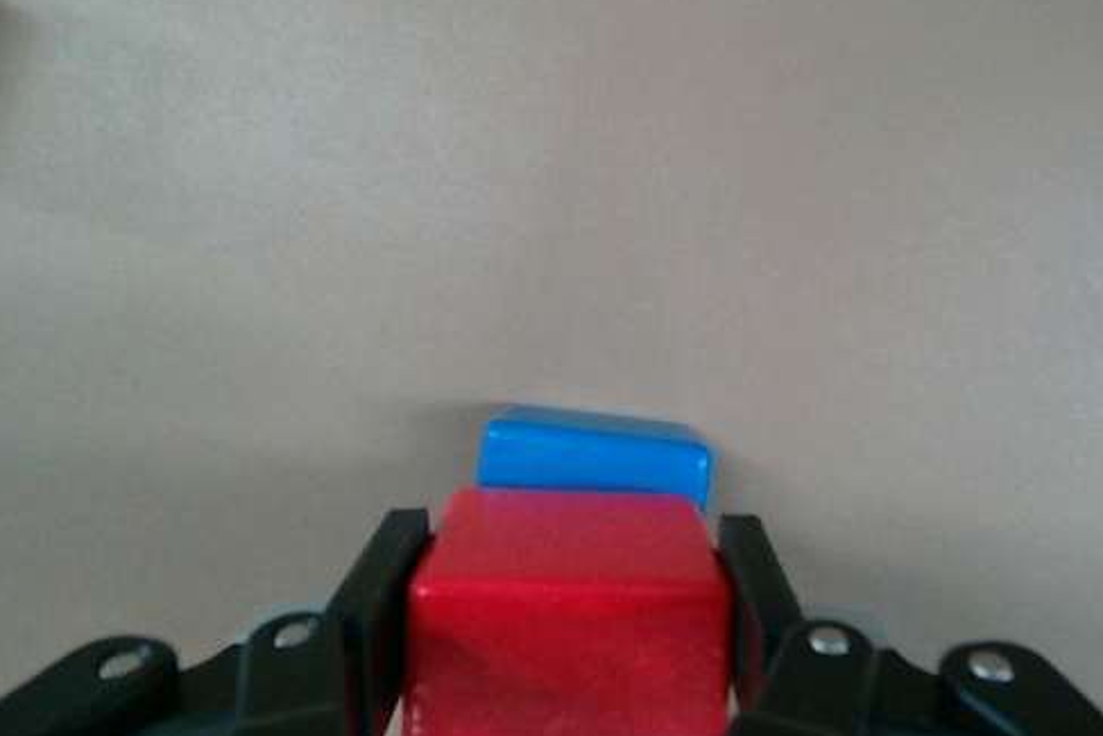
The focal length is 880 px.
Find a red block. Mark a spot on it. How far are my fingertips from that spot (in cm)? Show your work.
Where the fingertips would meet: pixel (582, 562), depth ≈ 16.4 cm
Red block: pixel (569, 651), depth ≈ 13.5 cm
Forward = object depth - fingertip depth = 13.5 - 16.4 = -2.9 cm
Right of the fingertips ≈ 0.0 cm
Down from the fingertips ≈ 0.3 cm
Distance = √(forward² + right² + down²) = √((-2.9)² + 0.0² + 0.3²) = 2.9 cm
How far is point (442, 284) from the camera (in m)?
0.235
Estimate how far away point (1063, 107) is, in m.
0.247
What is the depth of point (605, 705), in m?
0.135
